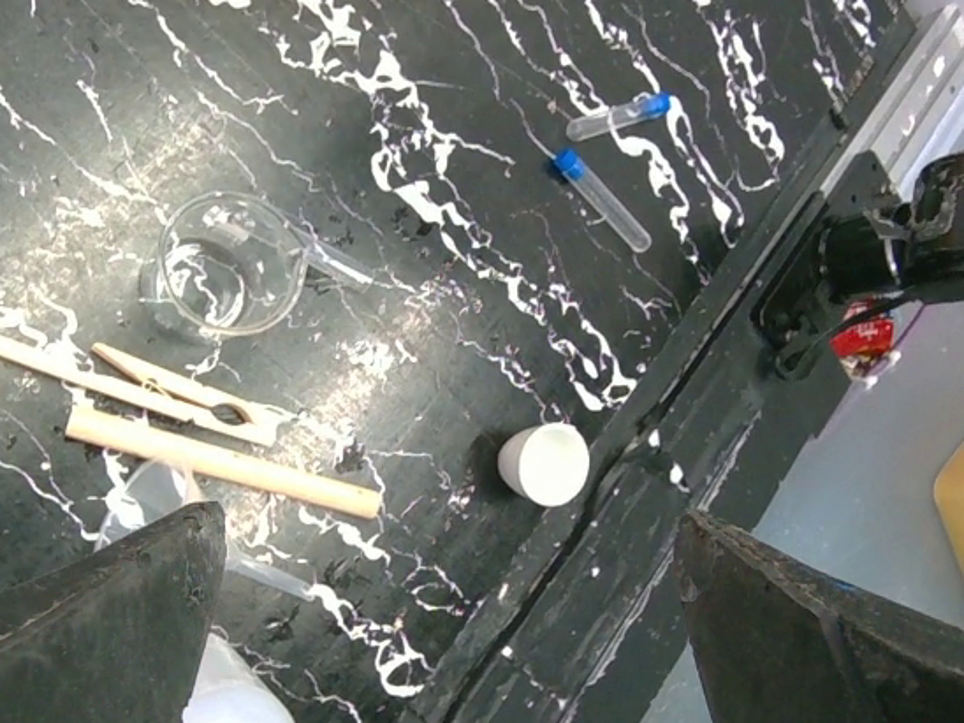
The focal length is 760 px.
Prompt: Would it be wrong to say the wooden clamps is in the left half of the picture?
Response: no

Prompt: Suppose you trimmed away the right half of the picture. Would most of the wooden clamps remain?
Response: yes

